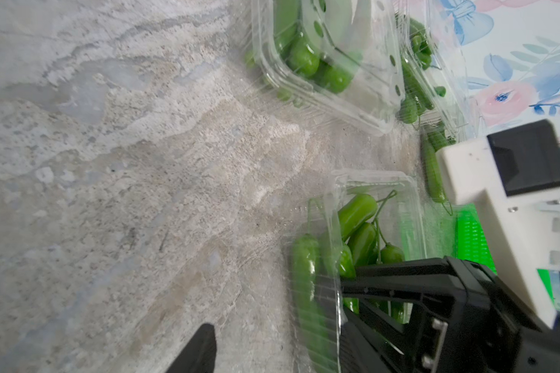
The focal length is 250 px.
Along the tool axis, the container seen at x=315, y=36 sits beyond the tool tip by 3.0 in.
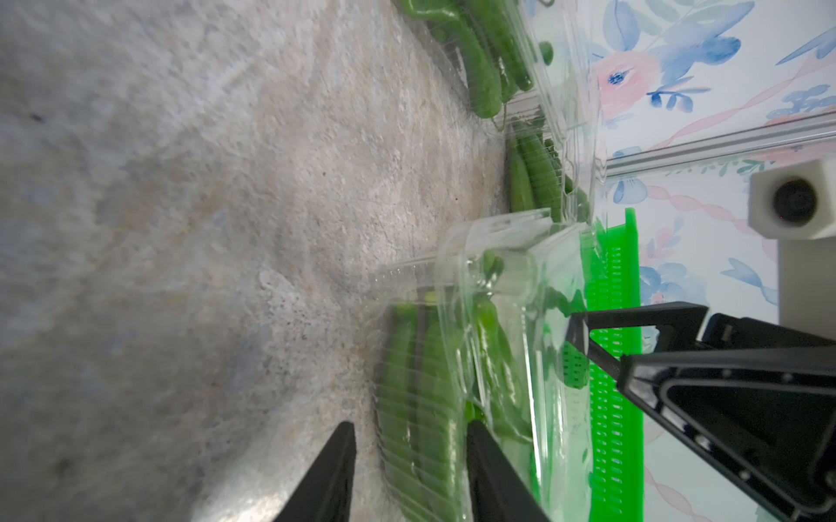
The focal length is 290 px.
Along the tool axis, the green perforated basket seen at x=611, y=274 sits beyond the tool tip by 8.8 in.
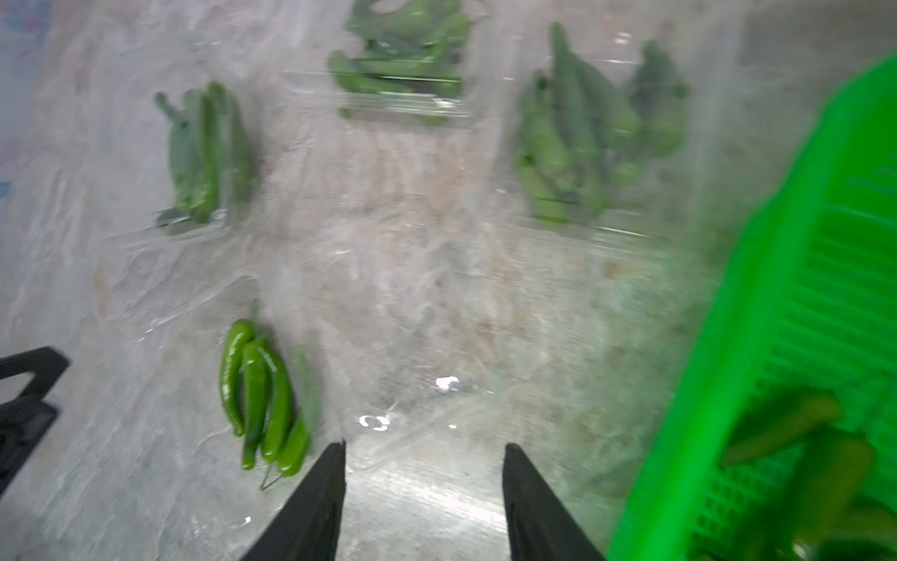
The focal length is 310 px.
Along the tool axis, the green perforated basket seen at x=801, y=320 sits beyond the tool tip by 4.6 in.
